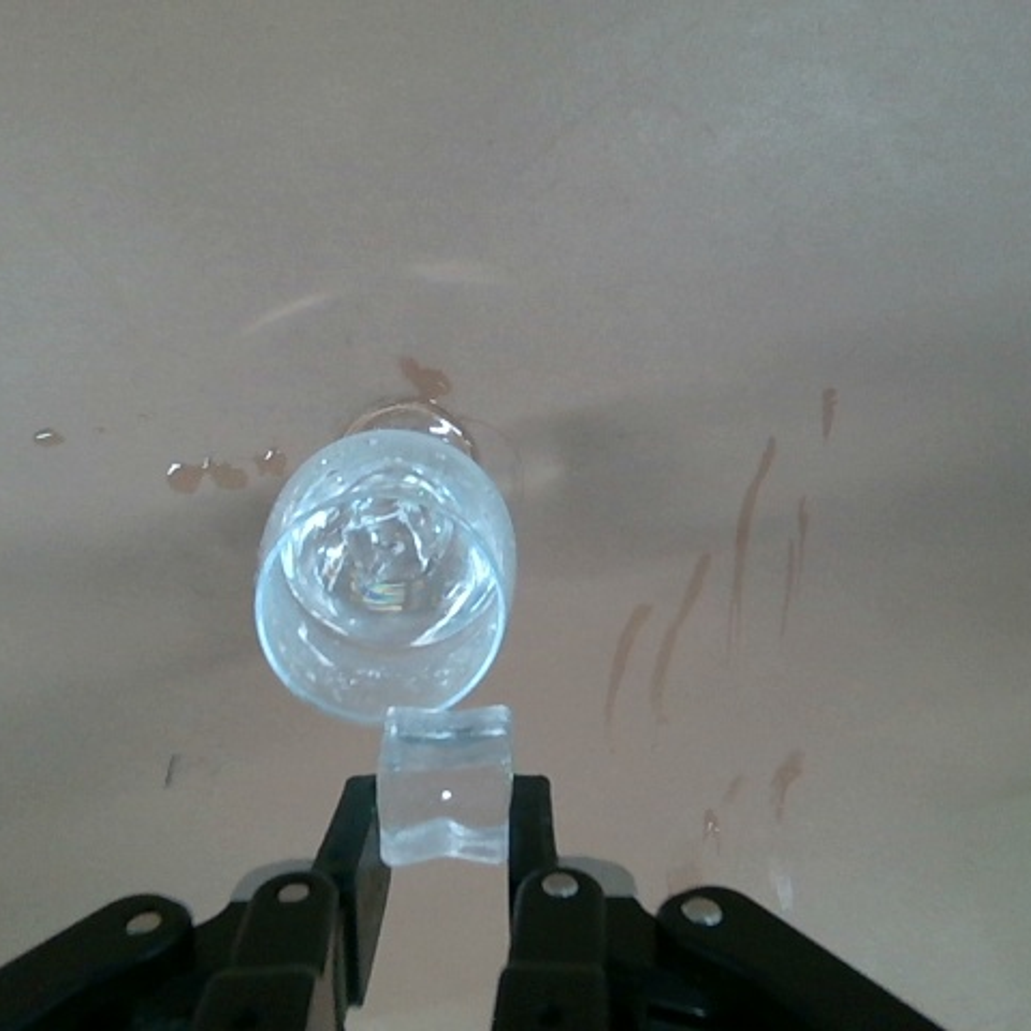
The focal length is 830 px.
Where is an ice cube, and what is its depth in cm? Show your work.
Position in the image: (445, 785)
Endpoints: (376, 787), (511, 784)
Size in the image = √((511 − 376)² + (787 − 784)²) = 135 px
Real size ≈ 2.4 cm
Distance from the camera = focal length × real size ÷ size in the image = 830 × 2.4 ÷ 135 = 14.8 cm
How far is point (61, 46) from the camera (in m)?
0.346
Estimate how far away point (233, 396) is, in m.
0.385
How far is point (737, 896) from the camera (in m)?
0.110
